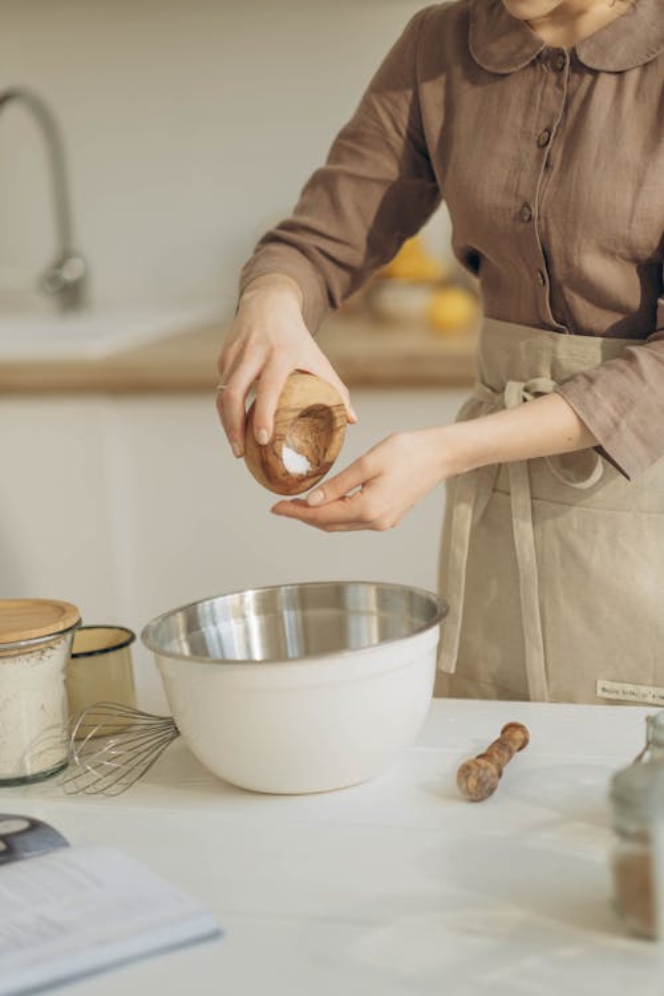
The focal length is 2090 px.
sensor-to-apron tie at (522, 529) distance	2.05 m
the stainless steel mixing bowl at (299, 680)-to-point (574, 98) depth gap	0.33 m
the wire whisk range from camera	1.80 m
